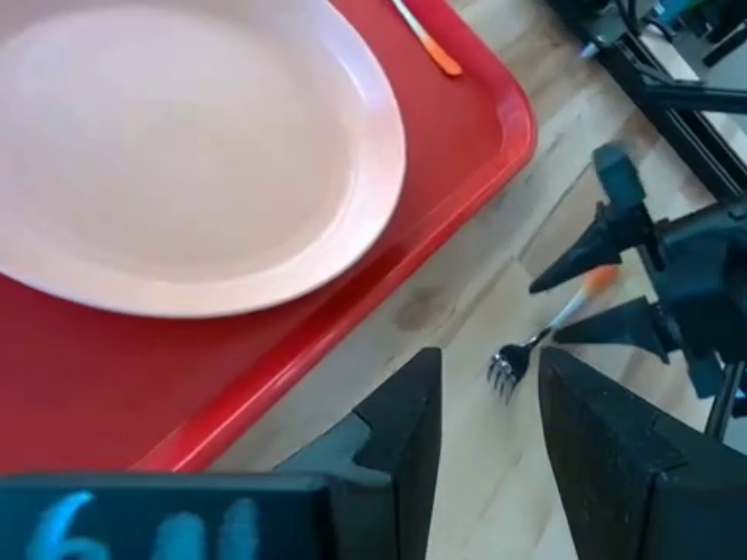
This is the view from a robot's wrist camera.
[request] Is 400 millimeters more than the distance from the fingertips to the tray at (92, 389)?
[A] No [B] Yes
[reply] [B]
[request] Determine if the end effector, advanced 100 millimeters along its pointing direction, would still be short of the plate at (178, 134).
[A] Yes [B] No
[reply] [A]
[request] Is the plate left or right of the robot hand?
[A] right [B] left
[reply] [B]
[request] In the end effector's frame, where vertically is the plate compared with the gripper's line of pointing?
[A] 39 millimeters down [B] 39 millimeters up
[reply] [B]
